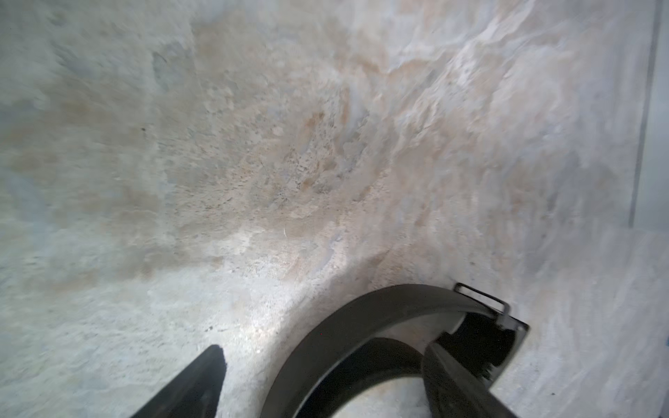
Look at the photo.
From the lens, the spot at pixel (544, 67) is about 0.174 metres away.
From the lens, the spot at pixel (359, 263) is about 0.154 metres away.
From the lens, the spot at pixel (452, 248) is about 0.178 metres away.
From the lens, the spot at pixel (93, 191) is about 0.103 metres away.
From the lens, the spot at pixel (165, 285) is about 0.119 metres away.
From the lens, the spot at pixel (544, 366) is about 0.252 metres away.
